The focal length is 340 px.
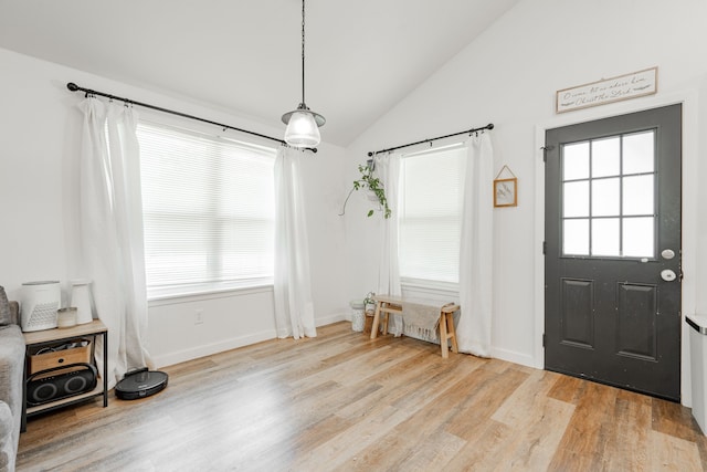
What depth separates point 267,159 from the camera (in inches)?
153

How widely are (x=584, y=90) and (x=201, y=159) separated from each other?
349 centimetres

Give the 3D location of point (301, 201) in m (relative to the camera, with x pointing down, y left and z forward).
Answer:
(-0.40, 0.62, 3.96)

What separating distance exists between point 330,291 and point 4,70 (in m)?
3.62

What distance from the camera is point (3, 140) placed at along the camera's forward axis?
234 cm

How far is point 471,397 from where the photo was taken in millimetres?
2471

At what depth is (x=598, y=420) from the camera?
2.15 meters

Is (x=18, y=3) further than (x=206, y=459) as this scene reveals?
Yes

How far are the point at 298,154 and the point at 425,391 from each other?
9.62 feet

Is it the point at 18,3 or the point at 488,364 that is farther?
the point at 488,364

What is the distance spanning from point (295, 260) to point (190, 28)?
7.75 ft

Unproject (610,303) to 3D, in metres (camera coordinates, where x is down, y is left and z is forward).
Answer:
(0.54, -2.04, 2.67)

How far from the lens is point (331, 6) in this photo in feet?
8.99

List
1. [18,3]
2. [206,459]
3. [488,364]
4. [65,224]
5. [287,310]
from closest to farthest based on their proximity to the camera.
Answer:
[206,459]
[18,3]
[65,224]
[488,364]
[287,310]

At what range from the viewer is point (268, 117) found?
12.2 ft

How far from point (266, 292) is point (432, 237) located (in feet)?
6.54

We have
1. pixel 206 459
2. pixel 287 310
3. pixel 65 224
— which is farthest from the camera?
pixel 287 310

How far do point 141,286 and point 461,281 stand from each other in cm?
293

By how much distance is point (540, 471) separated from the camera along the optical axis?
5.50 feet

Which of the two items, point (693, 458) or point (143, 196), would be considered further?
point (143, 196)

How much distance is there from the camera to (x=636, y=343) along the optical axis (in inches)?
101

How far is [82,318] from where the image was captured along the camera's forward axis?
7.96ft

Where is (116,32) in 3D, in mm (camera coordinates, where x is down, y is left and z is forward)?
(-1476, 1721, 2441)
